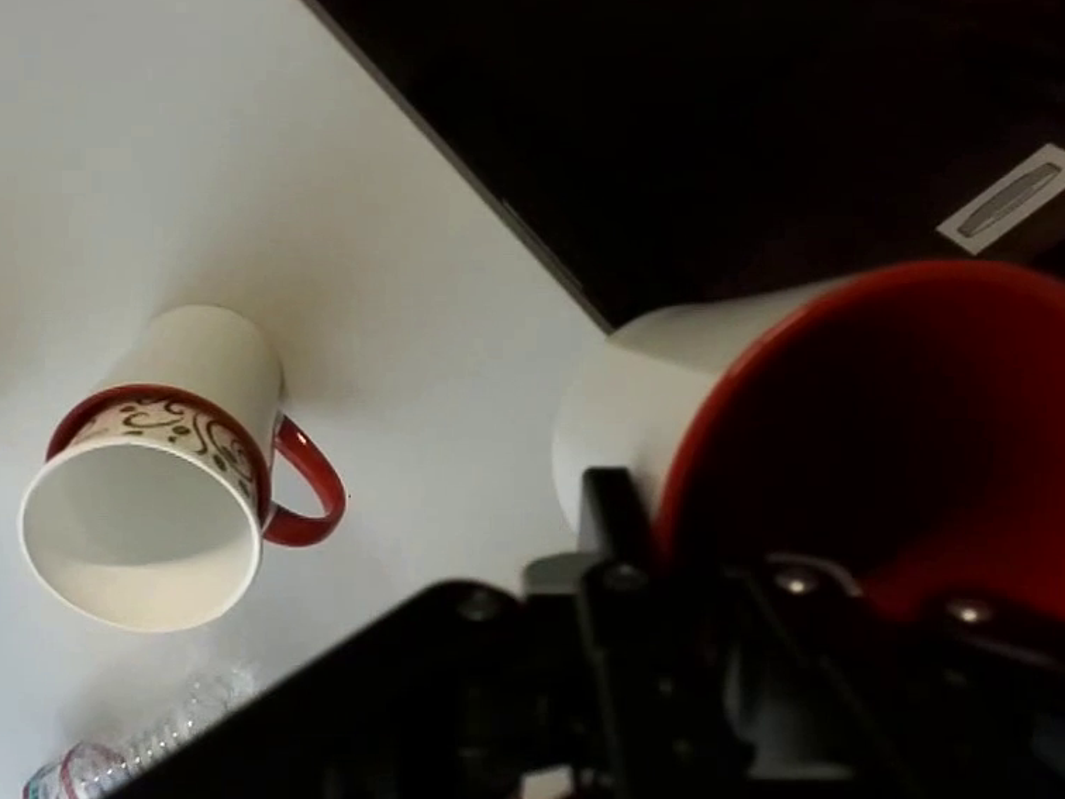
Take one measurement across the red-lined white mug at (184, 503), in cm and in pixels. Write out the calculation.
Real size ~ 9.4 cm
Edges: (100, 387), (246, 588)
Apparent size = sqrt((246 - 100)**2 + (588 - 387)**2) = 248 px
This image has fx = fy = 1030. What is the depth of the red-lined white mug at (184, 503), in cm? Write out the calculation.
Distance = focal length * real size / apparent size = 1030 * 9.4 / 248 = 39.0 cm
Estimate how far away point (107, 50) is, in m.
0.435
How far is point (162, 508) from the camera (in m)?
0.410
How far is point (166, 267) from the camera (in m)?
0.481
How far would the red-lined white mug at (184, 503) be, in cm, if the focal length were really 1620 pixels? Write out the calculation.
Distance = focal length * real size / apparent size = 1620 * 9.4 / 248 = 61.4 cm
